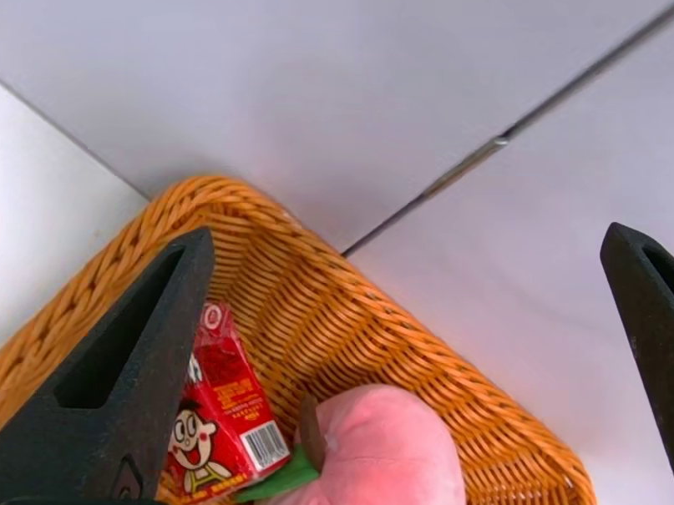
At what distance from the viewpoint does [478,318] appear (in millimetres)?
265

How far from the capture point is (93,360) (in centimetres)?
8.7

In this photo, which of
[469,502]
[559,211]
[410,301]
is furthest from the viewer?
[469,502]

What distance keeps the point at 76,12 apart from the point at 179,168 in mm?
85

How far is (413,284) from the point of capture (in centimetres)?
27.0

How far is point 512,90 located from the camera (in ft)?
0.551

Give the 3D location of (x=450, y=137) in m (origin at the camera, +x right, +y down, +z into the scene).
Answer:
(0.041, -0.041, 0.192)

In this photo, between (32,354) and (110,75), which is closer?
(32,354)

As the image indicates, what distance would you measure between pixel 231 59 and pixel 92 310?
114mm

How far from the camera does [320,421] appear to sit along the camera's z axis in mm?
262

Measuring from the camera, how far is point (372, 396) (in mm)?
260

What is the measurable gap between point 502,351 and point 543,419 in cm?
6.5

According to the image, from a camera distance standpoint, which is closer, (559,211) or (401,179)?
(559,211)

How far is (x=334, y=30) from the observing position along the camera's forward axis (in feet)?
0.602

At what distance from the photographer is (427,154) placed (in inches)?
8.00

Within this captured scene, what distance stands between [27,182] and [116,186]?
4.5 centimetres

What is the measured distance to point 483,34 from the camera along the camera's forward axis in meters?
0.160

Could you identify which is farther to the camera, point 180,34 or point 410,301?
point 410,301

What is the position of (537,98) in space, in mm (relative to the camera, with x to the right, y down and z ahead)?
(62, -48, 166)

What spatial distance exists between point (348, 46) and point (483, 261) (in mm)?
106

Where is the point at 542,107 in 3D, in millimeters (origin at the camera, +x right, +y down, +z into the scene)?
(64, -45, 168)

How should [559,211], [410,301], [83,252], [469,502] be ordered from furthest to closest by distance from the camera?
1. [469,502]
2. [83,252]
3. [410,301]
4. [559,211]

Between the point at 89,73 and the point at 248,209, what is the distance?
103mm
